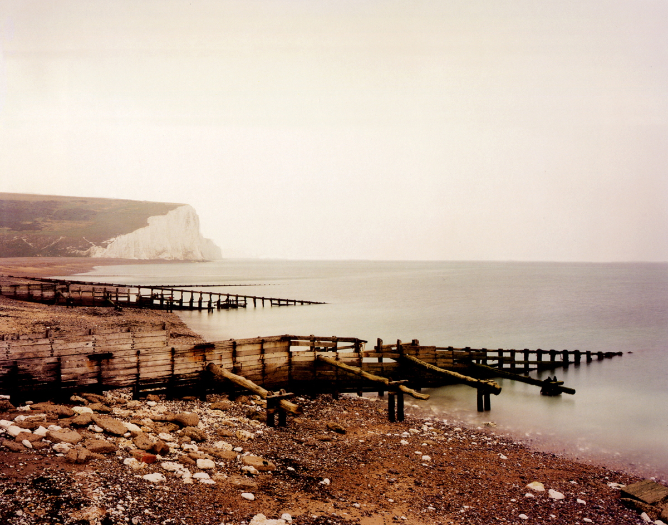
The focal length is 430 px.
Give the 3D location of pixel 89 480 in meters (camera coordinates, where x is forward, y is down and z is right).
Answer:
(6.93, 3.50, -3.92)

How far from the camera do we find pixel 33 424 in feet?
27.8

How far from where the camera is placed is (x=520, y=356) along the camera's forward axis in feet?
105

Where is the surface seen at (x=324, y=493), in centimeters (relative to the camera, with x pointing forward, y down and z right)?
(837, 447, -18)

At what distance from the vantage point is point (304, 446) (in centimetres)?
1058

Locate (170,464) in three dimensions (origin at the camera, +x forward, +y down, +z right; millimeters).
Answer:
(8156, 3812, -3092)

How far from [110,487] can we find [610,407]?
2095 cm

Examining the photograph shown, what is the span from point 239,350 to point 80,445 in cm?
648

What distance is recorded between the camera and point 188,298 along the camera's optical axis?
2714 inches

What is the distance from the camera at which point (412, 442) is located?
12.0 m

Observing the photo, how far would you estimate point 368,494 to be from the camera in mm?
8586

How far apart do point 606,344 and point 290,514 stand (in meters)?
38.8

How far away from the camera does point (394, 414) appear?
14.5 m

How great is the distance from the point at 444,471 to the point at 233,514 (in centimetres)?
535

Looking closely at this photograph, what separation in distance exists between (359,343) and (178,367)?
7.29 metres

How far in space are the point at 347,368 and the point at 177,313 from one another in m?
37.0

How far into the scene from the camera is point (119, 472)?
7.41 metres

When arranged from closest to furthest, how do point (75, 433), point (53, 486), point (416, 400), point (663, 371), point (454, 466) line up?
point (53, 486)
point (75, 433)
point (454, 466)
point (416, 400)
point (663, 371)

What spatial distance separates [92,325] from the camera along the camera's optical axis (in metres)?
27.0

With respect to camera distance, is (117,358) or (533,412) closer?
(117,358)

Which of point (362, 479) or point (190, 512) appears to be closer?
point (190, 512)

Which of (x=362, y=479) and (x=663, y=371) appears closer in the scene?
(x=362, y=479)

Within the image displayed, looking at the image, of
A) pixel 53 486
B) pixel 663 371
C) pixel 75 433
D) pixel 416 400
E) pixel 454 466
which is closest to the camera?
pixel 53 486
